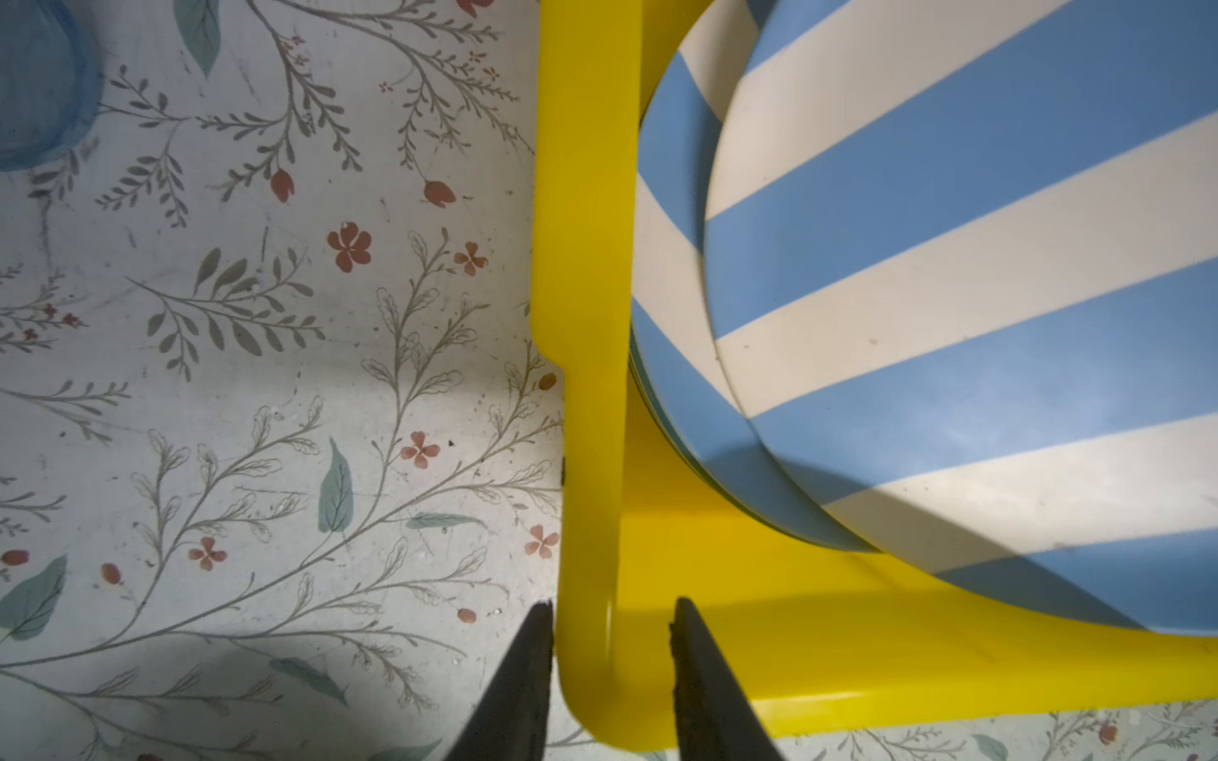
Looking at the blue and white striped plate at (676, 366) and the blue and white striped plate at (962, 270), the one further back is the blue and white striped plate at (676, 366).
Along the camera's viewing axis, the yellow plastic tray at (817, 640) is 11 cm out.
